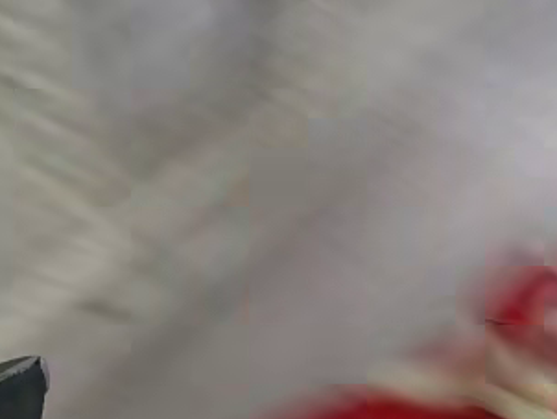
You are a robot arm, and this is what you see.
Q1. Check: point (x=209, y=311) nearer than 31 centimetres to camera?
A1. Yes

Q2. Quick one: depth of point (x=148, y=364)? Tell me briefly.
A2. 19.9 centimetres or so.

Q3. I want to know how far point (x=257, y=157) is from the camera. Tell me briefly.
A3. About 25.4 centimetres from the camera.

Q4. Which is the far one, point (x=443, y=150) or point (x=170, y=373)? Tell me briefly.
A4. Point (x=443, y=150) is further.

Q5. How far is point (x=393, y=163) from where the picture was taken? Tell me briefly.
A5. Somewhere near 25.1 centimetres.

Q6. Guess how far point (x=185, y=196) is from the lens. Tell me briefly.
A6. About 24.2 centimetres from the camera.

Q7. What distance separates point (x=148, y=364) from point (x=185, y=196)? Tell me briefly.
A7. Close to 6.5 centimetres.

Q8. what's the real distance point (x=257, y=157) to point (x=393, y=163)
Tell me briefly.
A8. Somewhere around 4.7 centimetres.

